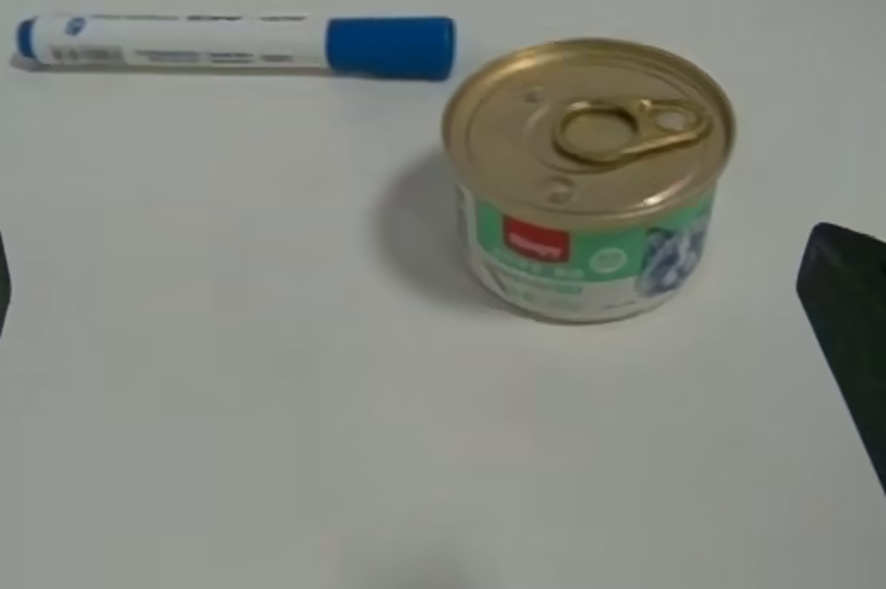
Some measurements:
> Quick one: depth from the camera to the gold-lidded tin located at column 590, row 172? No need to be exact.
24 cm.
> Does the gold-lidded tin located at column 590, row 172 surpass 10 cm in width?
No.
